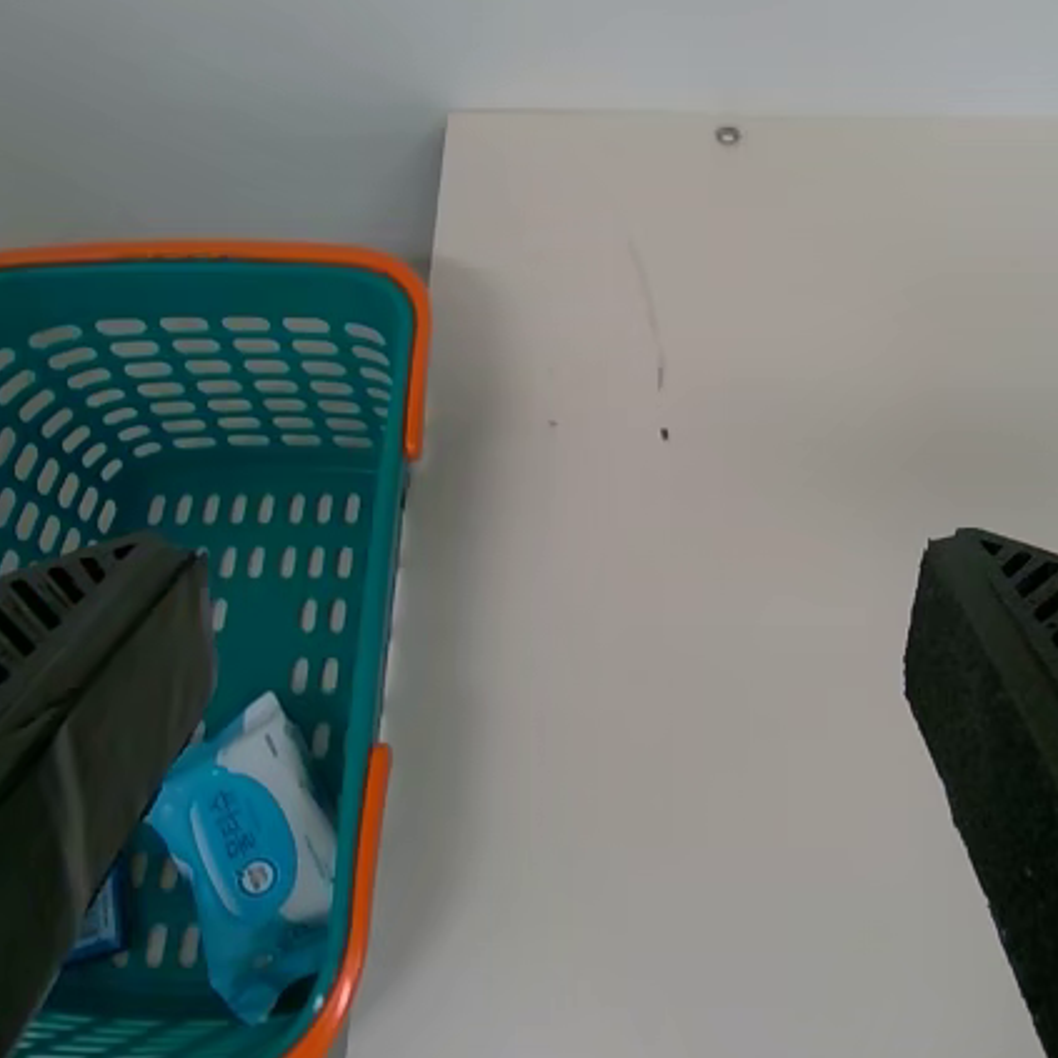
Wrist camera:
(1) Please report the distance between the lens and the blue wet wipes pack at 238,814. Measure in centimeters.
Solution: About 49.6 cm from the camera.
